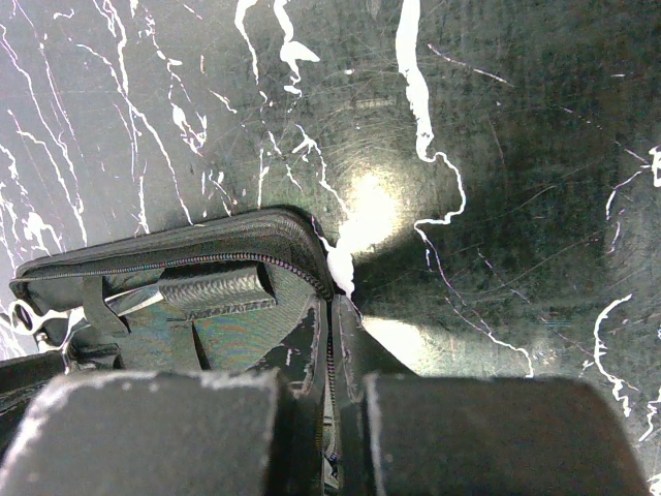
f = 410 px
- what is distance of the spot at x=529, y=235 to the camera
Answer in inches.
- 4.6 in.
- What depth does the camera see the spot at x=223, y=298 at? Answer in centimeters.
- 16.6 cm.
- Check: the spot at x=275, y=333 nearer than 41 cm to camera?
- Yep.
